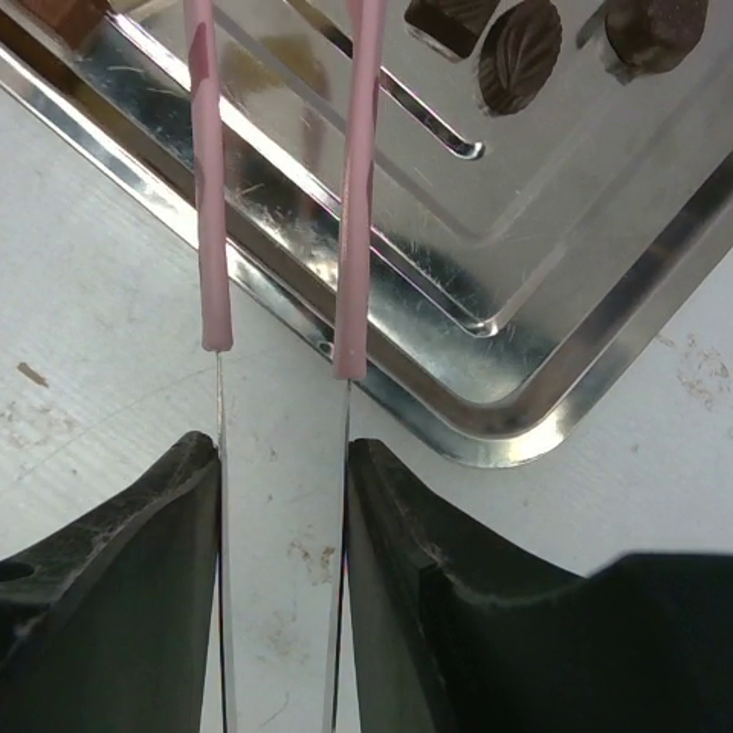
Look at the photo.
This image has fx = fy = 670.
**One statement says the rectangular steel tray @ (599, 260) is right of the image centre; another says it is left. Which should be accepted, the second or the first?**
The first.

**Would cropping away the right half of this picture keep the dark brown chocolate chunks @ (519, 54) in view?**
No.

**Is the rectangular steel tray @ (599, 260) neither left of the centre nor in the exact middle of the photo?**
Yes.

